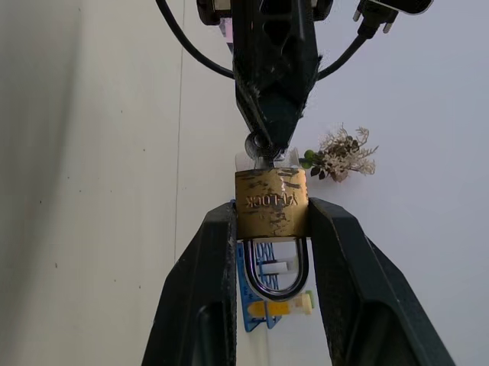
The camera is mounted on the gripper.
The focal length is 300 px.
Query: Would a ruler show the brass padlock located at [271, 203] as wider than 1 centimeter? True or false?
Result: True
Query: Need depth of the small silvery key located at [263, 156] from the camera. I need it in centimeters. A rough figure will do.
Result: About 10 centimeters
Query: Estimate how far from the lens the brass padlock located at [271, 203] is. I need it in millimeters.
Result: About 98 millimeters
